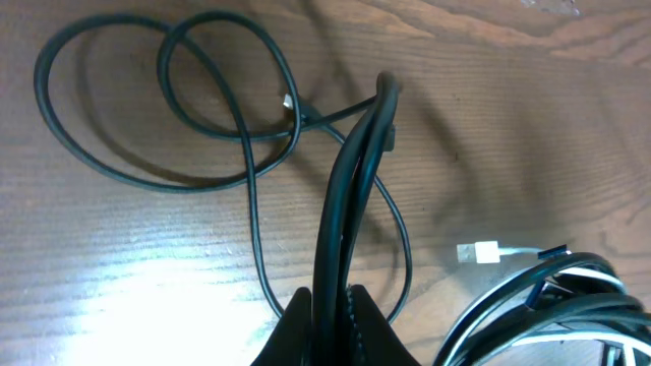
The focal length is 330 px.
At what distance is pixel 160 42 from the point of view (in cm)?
17.6

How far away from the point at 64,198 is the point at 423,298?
0.245 metres

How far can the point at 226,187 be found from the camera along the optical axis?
0.637ft

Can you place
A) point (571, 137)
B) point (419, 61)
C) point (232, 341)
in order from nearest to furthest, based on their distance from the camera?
point (232, 341), point (419, 61), point (571, 137)

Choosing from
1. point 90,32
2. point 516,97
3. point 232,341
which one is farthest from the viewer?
point 516,97

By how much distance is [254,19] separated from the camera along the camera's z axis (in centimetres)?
19.5

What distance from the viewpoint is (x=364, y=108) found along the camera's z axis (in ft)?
0.739

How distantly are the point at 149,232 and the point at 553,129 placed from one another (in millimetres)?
348

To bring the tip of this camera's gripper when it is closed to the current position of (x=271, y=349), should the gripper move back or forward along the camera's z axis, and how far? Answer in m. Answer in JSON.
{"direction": "back", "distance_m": 0.035}

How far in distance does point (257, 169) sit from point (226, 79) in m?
0.055

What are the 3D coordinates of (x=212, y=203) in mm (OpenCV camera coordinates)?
(-68, 11, 193)

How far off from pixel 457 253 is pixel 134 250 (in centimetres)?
23.3

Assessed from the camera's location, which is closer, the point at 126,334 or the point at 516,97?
the point at 126,334

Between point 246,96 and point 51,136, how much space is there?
99mm

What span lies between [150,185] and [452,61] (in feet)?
0.753

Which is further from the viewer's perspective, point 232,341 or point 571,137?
point 571,137

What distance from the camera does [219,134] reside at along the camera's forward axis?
0.190 metres

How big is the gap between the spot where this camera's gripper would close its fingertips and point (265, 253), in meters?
0.120

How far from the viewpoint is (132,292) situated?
180mm

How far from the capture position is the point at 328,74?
0.216 metres

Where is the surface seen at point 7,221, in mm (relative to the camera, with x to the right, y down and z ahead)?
(-153, 17, 156)

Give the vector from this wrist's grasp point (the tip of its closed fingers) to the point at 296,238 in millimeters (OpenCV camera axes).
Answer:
(-20, 1, 121)

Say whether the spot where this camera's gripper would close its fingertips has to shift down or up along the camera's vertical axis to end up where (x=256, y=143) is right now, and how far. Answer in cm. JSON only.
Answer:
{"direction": "up", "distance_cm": 5.9}

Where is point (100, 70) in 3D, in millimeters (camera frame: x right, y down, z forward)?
(-116, -58, 166)

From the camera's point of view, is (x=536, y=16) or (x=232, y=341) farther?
(x=536, y=16)

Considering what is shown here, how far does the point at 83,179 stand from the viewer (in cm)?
16.7

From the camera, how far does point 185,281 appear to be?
0.190 metres
